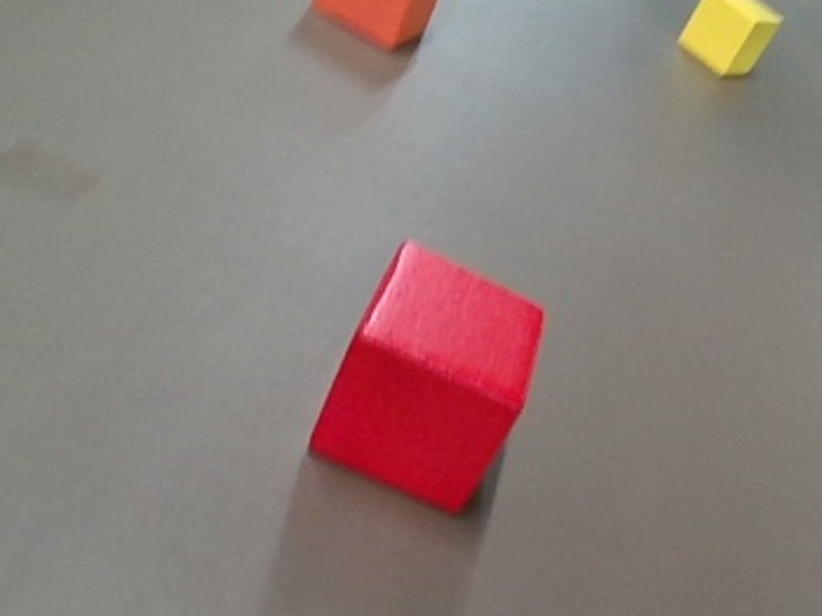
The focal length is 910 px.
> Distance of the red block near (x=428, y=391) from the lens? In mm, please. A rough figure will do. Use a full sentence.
The camera is separated from the red block near (x=428, y=391) by 245 millimetres.
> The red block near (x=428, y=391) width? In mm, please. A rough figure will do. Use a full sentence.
The breadth of the red block near (x=428, y=391) is about 47 millimetres.
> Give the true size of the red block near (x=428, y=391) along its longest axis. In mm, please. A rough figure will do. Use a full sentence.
The length of the red block near (x=428, y=391) is about 67 millimetres.
